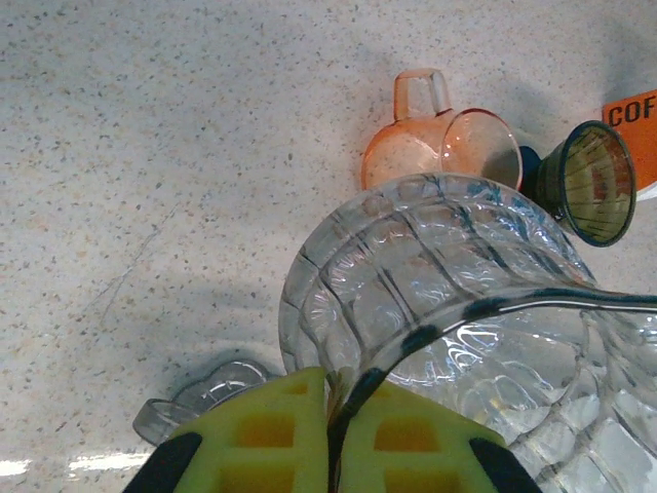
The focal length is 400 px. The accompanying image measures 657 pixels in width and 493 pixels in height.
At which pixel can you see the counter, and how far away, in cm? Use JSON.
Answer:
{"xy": [155, 155], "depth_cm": 25.8}

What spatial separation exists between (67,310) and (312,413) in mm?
225

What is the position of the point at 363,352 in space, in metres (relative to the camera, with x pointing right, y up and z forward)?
(0.007, -0.022, 0.082)

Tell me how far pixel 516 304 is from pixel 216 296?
22.5 centimetres

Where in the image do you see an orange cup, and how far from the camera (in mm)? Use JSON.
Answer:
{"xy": [431, 143], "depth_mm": 265}

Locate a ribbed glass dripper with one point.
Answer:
(462,308)

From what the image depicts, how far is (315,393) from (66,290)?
0.22m

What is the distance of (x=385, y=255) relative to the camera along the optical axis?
9.9cm

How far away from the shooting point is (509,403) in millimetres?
135

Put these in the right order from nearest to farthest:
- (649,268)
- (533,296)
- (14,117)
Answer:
(533,296) → (14,117) → (649,268)

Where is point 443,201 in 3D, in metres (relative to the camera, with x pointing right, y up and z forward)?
(0.032, 0.012, 0.112)

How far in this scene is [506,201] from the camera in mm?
116

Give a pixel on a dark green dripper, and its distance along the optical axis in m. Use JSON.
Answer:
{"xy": [590, 185], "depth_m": 0.372}

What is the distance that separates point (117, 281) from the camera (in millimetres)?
247

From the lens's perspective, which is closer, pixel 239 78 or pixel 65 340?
pixel 65 340

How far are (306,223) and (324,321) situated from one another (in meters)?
0.20

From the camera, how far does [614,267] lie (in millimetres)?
479

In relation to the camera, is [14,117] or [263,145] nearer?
[14,117]

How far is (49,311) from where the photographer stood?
231 millimetres

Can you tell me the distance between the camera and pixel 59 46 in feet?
0.77

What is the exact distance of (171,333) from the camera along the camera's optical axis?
260 mm
